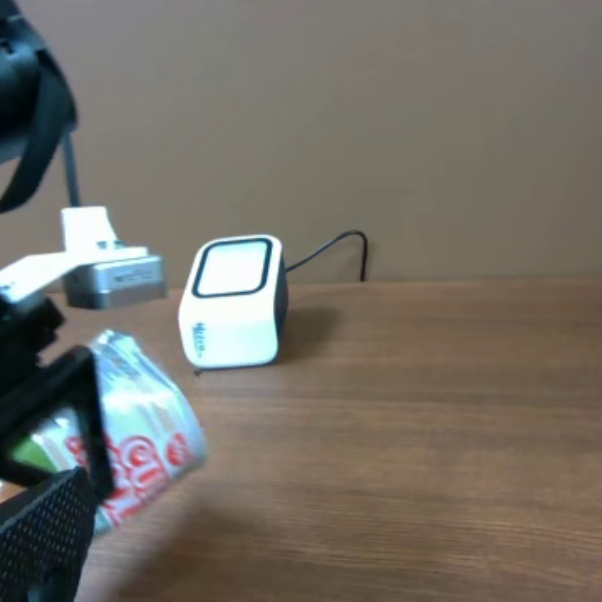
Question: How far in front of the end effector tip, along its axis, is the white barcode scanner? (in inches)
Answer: 14.7 inches

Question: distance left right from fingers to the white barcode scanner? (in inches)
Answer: 4.3 inches to the left

